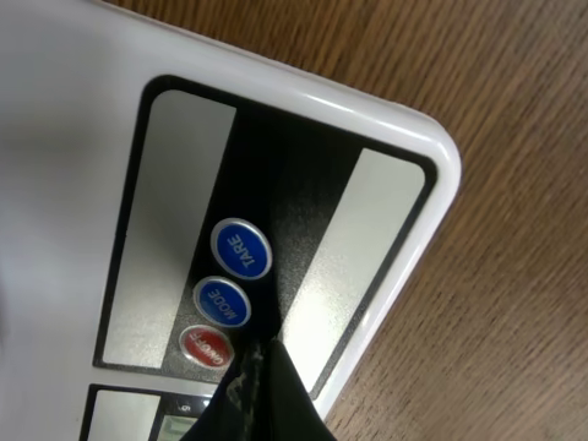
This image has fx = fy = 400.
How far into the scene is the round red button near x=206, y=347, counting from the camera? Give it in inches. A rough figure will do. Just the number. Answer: 4
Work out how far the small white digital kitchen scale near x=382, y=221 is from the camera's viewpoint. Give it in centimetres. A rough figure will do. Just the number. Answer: 8
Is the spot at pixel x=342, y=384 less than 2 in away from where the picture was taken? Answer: No
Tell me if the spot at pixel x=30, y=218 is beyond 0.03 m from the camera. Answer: Yes
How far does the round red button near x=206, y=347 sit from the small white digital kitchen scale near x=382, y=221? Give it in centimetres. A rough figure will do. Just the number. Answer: 5
